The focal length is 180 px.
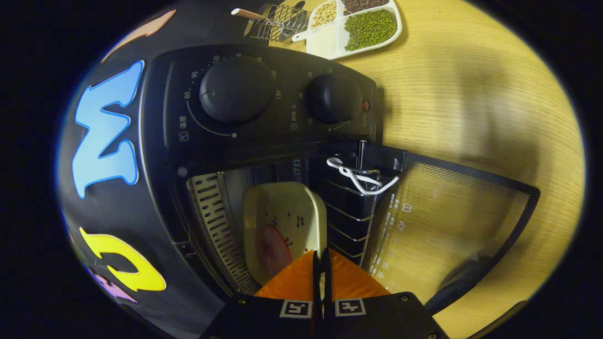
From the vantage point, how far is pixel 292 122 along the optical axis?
0.315 feet

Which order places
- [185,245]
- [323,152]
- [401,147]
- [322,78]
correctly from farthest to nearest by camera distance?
[401,147], [323,152], [322,78], [185,245]

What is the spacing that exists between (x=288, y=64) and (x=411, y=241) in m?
0.198

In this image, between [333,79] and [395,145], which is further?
[395,145]

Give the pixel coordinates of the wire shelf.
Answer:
(351,208)

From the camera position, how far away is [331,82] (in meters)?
0.092

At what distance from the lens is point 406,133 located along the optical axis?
138 millimetres

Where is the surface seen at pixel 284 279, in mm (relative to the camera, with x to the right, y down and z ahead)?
(-12, 76, 89)

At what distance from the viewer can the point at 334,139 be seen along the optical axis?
120mm

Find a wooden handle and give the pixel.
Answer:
(246, 14)

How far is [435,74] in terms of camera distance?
96 millimetres

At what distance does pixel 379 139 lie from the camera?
0.531 ft

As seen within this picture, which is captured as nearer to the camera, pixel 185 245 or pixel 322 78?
pixel 185 245

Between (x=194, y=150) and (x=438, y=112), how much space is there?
171mm

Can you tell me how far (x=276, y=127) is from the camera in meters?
0.091

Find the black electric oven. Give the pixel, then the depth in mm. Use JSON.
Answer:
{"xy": [251, 103], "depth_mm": 69}

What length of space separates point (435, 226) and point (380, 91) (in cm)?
15.8

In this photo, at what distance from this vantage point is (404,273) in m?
0.143

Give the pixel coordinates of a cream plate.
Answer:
(284,208)

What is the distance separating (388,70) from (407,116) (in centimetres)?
5.9

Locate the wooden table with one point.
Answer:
(489,103)

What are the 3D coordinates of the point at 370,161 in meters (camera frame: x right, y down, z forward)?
(0.053, -0.008, 0.128)
